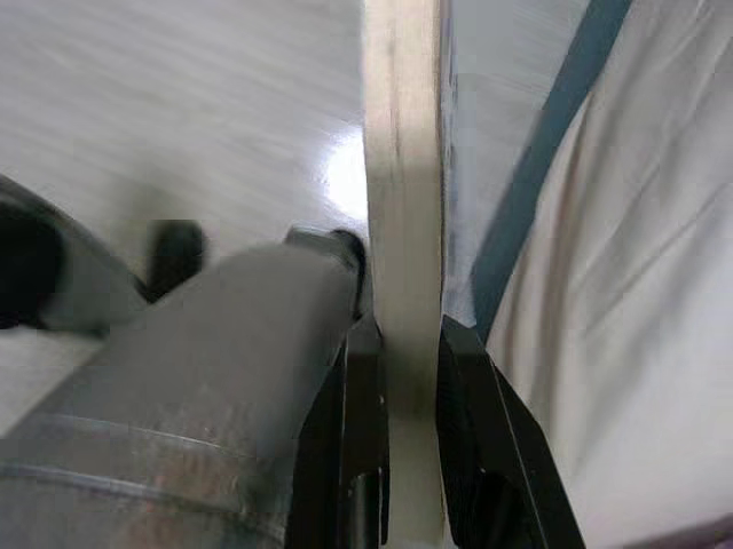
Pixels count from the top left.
measured depth of the spot at pixel [70, 227]:
351 mm
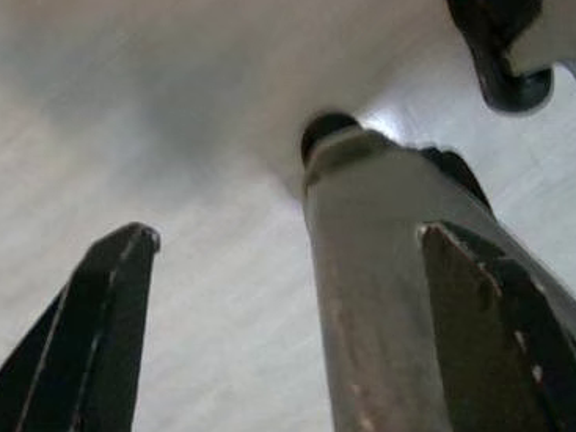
measured depth of the spot at pixel [484, 24]:
564 mm
